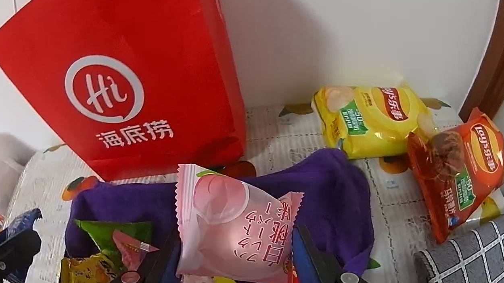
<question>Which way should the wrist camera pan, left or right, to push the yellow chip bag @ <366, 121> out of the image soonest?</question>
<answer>left</answer>
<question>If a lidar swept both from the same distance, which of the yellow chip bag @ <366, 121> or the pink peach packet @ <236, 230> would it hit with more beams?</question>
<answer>the yellow chip bag</answer>
